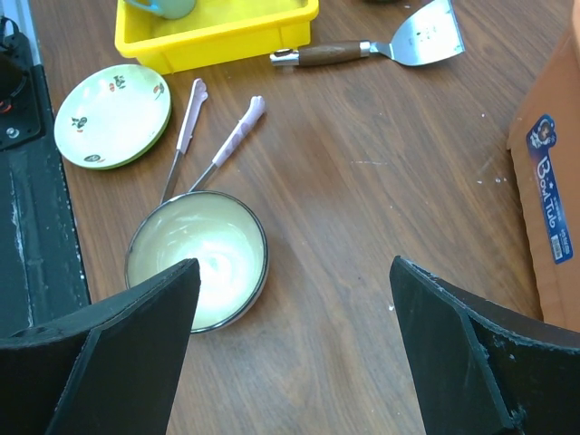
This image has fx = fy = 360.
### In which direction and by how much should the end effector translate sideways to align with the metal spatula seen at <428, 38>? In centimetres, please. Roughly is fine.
right: 16 centimetres

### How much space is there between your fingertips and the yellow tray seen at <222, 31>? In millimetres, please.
about 363 millimetres

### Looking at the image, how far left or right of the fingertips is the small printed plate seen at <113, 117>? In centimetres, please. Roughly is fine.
left: 24 centimetres

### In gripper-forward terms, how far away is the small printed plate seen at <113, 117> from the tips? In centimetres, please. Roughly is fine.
about 31 centimetres

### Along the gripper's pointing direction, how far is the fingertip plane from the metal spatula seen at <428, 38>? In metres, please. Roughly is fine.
about 0.36 metres

